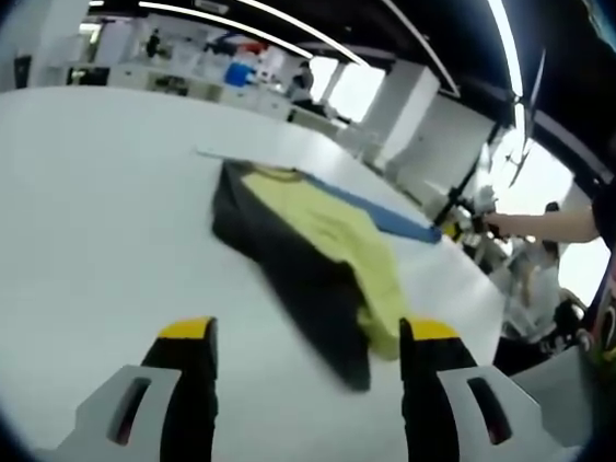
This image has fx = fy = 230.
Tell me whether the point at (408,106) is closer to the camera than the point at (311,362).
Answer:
No
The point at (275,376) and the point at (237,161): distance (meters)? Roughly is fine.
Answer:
0.38m
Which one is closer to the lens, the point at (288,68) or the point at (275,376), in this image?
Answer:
The point at (275,376)
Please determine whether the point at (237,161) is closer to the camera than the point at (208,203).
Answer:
No
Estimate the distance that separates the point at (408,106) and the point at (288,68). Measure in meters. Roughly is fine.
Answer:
3.79m
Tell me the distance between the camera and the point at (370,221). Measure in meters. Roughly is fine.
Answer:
0.44m
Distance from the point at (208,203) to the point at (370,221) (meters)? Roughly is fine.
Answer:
0.29m
